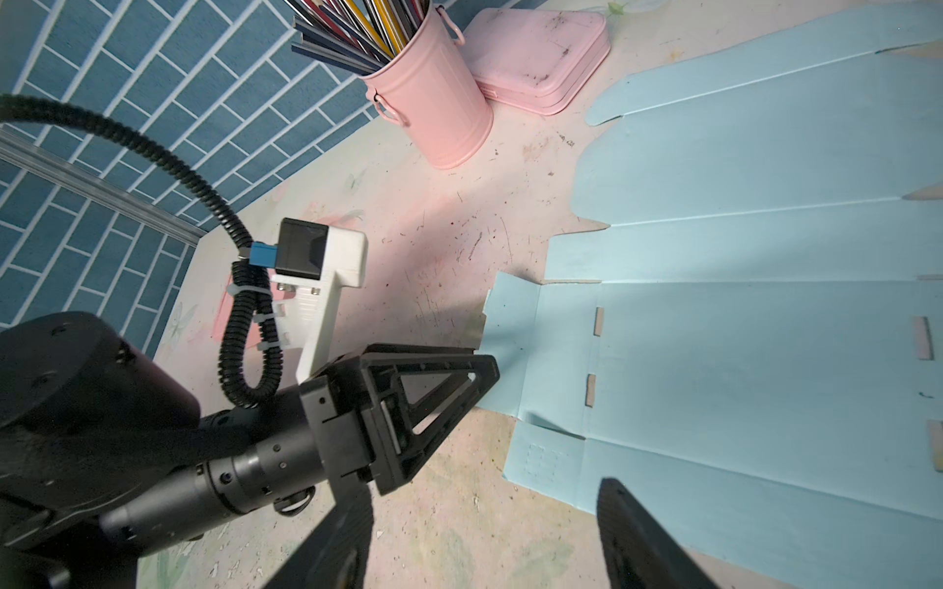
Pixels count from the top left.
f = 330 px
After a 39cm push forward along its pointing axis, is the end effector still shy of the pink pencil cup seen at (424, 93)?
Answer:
No.
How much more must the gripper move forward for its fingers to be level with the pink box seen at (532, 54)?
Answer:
Approx. 13.2in.
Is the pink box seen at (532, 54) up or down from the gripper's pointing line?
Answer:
Up.
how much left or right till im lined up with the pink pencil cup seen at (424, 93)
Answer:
Left: 1.9in.
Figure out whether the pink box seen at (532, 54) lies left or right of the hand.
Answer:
Right.
